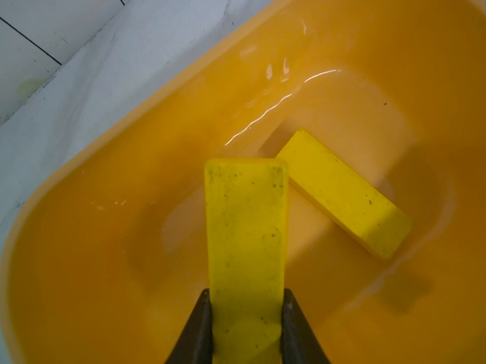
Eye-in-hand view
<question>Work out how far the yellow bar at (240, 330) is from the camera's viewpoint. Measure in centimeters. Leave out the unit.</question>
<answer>7.2</answer>
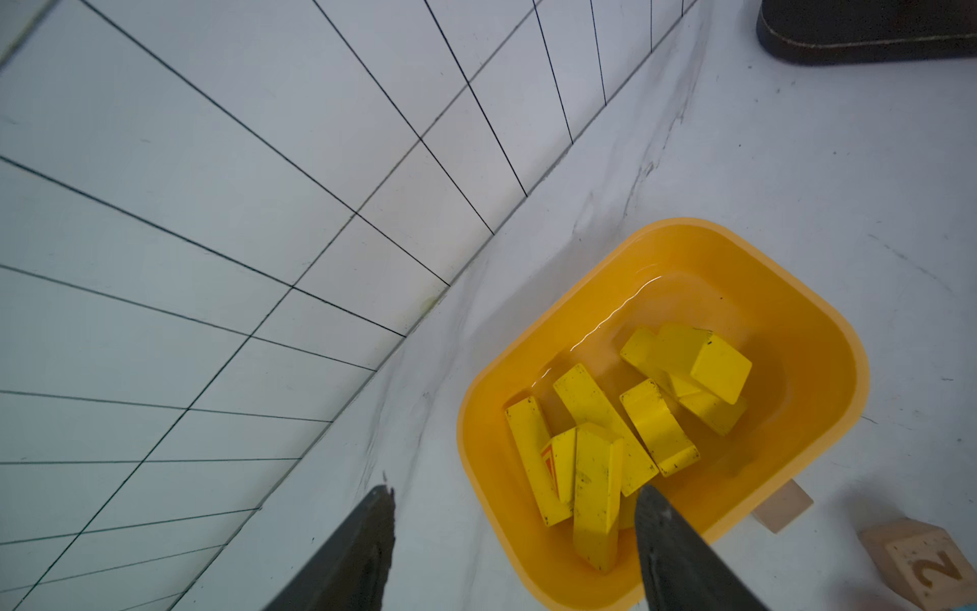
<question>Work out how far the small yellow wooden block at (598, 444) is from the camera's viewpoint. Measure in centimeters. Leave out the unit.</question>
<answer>23.3</answer>
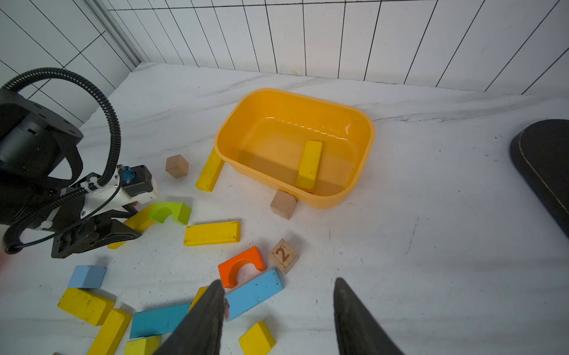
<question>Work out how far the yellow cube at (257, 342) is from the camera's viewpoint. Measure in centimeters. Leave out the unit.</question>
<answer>23.3</answer>
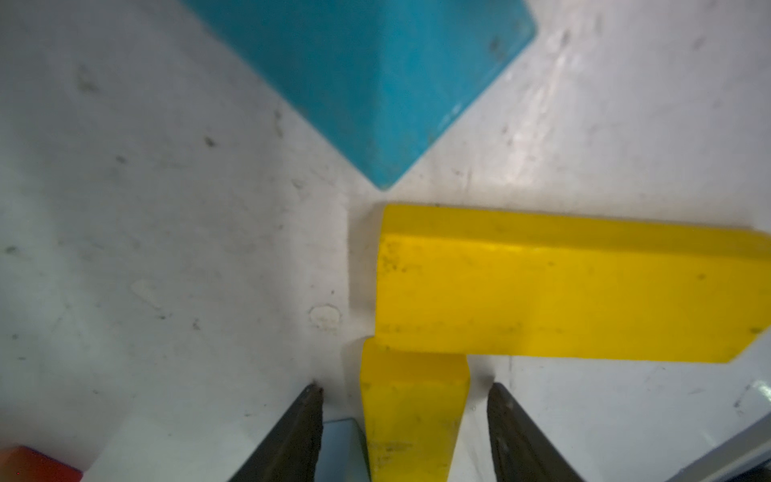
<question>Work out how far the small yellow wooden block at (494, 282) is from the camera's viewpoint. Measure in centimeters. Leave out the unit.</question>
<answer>5.1</answer>
